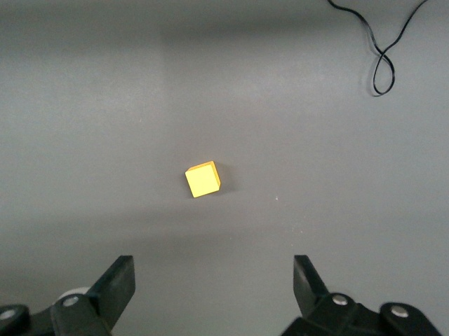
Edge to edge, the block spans 5.6 cm.
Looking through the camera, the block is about 49.5 cm away.
